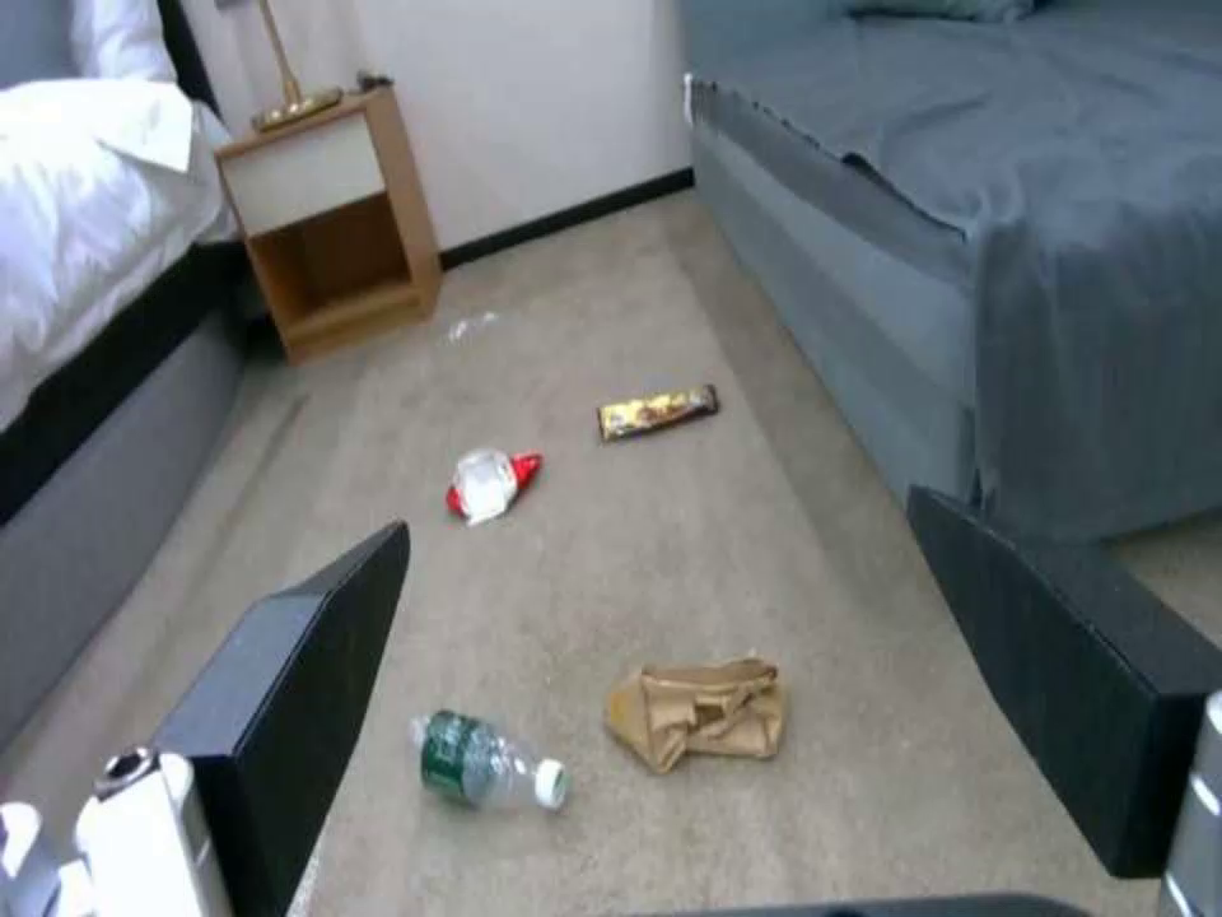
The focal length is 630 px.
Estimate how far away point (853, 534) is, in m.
0.777
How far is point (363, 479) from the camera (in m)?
1.182
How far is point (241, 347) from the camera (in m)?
1.717
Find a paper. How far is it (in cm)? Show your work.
Position in the image: (696, 710)
Edges: (606, 724), (785, 708)
Size in the image = sqrt((785 - 606)**2 + (724 - 708)**2) = 180 px
True size ~ 17.9 cm
Depth = focal length * true size / size in the image = 630 * 17.9 / 180 = 62.6 cm
